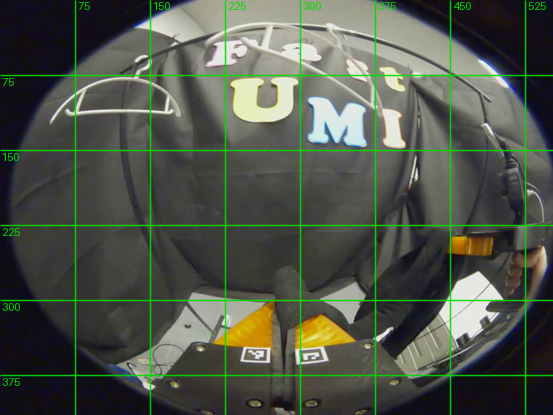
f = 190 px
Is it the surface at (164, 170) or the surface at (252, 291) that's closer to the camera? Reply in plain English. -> The surface at (164, 170) is nearer the lens.
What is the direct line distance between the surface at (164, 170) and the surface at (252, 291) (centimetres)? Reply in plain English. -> Roughly 94.1 centimetres in a straight line.
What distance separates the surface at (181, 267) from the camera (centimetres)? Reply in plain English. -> Its depth is about 90.9 centimetres.
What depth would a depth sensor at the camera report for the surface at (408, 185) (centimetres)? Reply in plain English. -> Somewhere near 79.2 centimetres.
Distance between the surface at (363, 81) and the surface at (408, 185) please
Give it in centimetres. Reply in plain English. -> My estimate is 66.8 centimetres.
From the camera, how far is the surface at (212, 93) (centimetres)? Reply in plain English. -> Roughly 73.4 centimetres.
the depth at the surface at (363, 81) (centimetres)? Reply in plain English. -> It's about 65.7 centimetres away.
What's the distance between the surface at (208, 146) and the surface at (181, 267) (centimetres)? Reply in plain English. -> They're about 76.2 centimetres apart.
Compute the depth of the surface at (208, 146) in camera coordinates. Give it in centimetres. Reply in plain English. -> Maybe 78.3 centimetres.
